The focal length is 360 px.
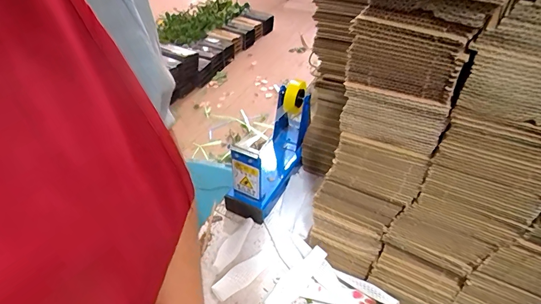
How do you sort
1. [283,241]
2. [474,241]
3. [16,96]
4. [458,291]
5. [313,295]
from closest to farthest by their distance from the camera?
1. [16,96]
2. [474,241]
3. [458,291]
4. [313,295]
5. [283,241]

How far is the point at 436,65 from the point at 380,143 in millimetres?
87

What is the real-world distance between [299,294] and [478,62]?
0.312m

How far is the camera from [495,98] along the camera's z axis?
0.790ft

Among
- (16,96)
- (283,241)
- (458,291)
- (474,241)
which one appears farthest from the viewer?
(283,241)

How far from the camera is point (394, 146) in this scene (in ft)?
1.007

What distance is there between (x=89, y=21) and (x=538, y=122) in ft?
0.898

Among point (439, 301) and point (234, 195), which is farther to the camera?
point (234, 195)

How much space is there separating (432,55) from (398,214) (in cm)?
16.0

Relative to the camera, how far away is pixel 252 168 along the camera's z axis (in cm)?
45.6

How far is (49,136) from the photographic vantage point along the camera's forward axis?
0.433ft

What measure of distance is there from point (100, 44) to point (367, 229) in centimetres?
30.6

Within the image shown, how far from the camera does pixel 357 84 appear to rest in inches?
11.35

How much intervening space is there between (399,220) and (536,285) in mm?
120

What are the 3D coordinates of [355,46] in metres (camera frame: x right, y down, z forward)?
(0.064, -0.081, 0.274)

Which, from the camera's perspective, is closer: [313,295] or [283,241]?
[313,295]

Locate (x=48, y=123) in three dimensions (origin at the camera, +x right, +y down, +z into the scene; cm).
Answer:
(-8.2, -1.1, 13.4)

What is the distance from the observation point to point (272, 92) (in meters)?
2.689

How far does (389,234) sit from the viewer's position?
363 millimetres

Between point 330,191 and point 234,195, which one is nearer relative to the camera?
point 330,191

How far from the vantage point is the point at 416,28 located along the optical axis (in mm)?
245

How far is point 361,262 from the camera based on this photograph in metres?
0.417

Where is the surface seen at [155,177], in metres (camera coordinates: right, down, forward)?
(-0.059, 0.013, 0.185)
